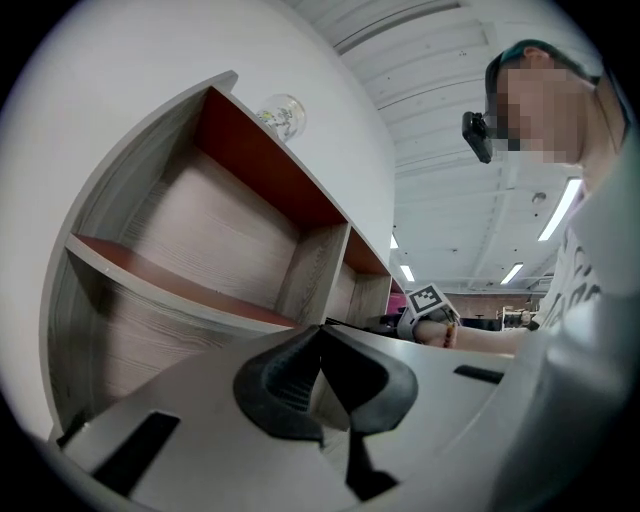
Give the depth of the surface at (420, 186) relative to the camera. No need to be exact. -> The surface at (420, 186) sits about 1.97 m away.
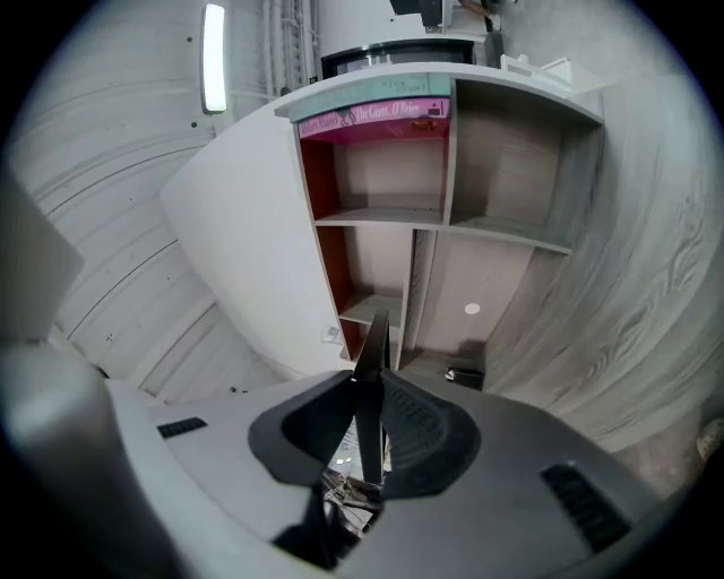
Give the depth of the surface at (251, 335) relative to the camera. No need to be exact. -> The surface at (251, 335) sits about 1.48 m away.
